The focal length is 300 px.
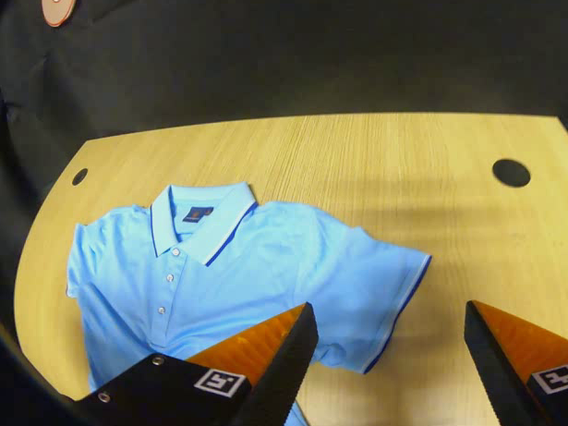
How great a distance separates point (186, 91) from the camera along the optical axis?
1.516 ft

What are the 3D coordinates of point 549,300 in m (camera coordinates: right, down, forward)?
(0.238, 0.109, 0.188)

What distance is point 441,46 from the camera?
0.275m

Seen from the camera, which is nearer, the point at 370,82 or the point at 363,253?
the point at 363,253

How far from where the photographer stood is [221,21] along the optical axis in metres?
0.319

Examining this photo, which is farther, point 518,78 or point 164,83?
point 164,83

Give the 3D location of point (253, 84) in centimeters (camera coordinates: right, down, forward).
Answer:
(-5.9, -21.7, 42.0)

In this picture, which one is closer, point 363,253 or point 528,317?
point 528,317

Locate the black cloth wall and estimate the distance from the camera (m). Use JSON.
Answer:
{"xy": [392, 26], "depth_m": 0.270}

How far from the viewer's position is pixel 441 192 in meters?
0.309

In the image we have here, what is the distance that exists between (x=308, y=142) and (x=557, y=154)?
0.375 metres

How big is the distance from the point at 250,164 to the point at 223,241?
0.142 meters

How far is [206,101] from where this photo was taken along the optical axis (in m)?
0.475

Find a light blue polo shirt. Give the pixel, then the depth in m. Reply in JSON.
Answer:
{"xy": [209, 271], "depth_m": 0.346}

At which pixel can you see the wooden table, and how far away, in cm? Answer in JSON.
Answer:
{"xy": [439, 192], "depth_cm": 31.0}

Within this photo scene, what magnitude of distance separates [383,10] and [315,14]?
8.3 centimetres

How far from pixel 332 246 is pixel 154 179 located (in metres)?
0.342

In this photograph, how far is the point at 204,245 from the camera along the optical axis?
0.364 metres

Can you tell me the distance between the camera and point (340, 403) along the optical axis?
0.208 meters

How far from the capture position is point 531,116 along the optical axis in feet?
1.077
